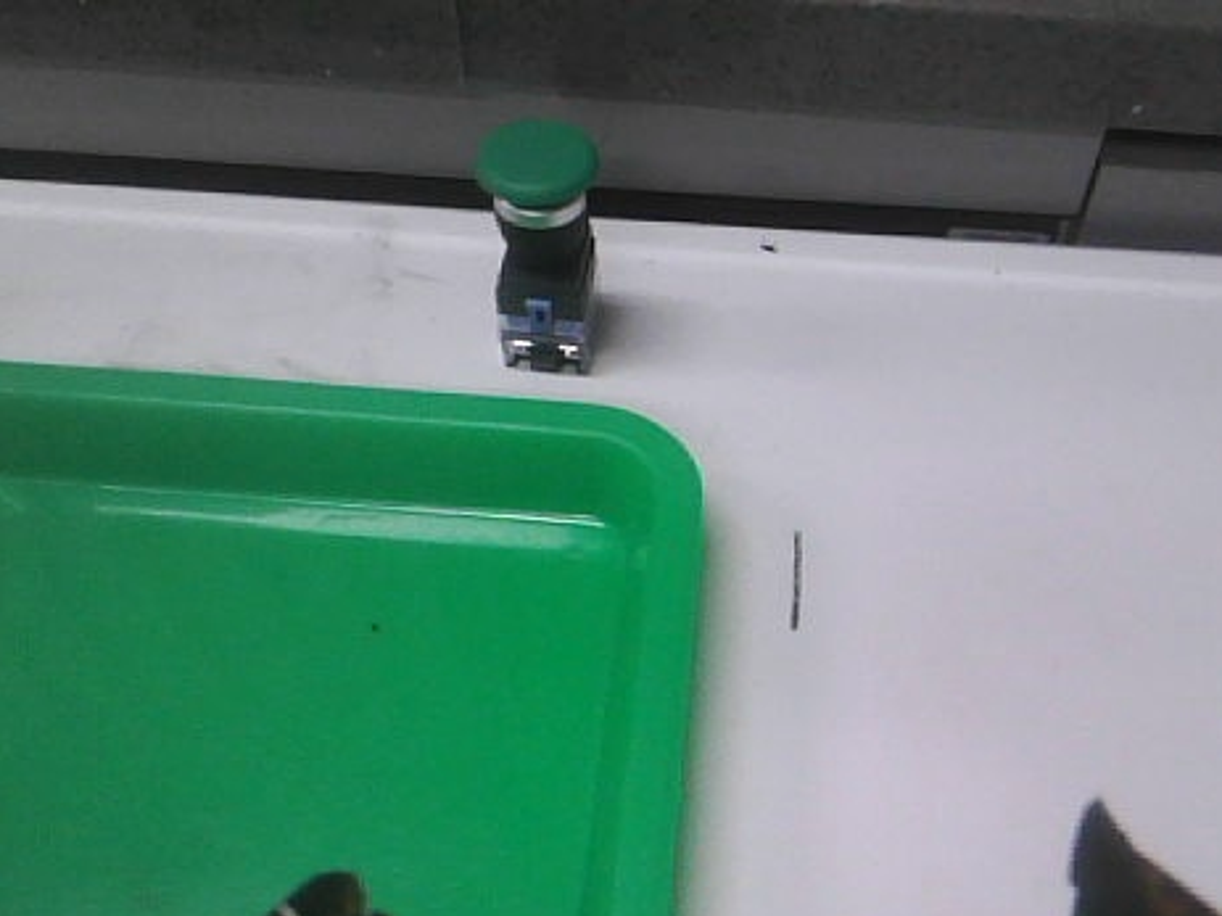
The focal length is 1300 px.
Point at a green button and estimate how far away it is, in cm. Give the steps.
Location: (537, 164)
Endpoints: (479, 163), (597, 163)
Size in pixels = 597 - 479 = 118 px
Actual size ≈ 3.6 cm
Depth = focal length × actual size / size in pixels = 1300 × 3.6 / 118 = 39.7 cm
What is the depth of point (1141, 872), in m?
0.106
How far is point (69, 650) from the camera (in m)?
0.372
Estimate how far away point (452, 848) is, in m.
0.340
